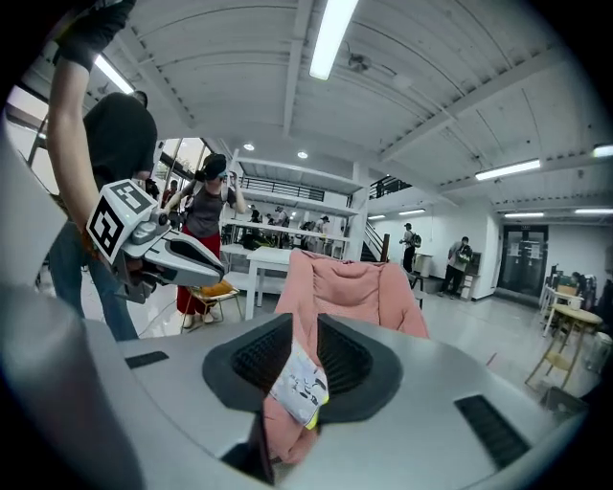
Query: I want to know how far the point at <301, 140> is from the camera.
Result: The point at <301, 140> sits about 238.6 cm away.
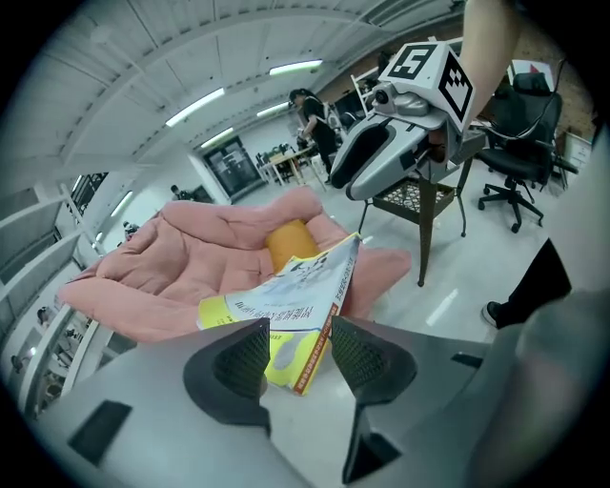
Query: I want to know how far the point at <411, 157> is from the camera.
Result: The point at <411, 157> sits about 10.5 cm away.
